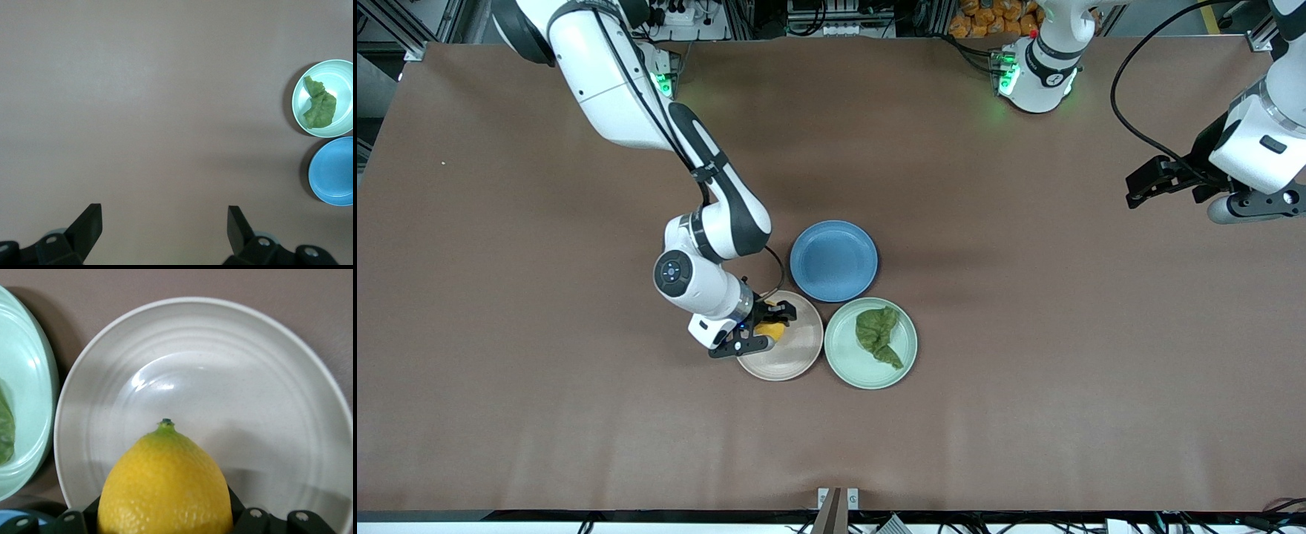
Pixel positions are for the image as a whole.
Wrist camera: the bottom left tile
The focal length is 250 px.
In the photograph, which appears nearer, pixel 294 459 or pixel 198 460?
pixel 198 460

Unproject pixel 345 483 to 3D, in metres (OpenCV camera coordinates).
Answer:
(0.100, 0.048, 0.140)

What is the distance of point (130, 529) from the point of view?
0.304 feet

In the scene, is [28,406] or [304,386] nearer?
[304,386]

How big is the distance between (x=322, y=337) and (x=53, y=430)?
209 millimetres

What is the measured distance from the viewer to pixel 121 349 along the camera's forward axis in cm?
17.3

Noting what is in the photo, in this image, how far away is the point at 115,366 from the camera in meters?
0.180

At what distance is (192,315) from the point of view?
0.512 feet

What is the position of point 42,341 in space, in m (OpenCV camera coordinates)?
(-0.108, -0.048, 0.199)

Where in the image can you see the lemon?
(166, 496)

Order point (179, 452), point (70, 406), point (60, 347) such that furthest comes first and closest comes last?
point (60, 347)
point (70, 406)
point (179, 452)

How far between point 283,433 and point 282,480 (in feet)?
0.099

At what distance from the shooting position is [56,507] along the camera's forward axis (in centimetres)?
23.6

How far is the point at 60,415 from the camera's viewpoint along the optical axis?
188mm

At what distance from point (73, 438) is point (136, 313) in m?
0.109

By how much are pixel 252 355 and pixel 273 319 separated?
2.7 cm

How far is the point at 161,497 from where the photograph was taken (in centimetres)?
9.8

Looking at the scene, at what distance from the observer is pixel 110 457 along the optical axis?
20.0cm
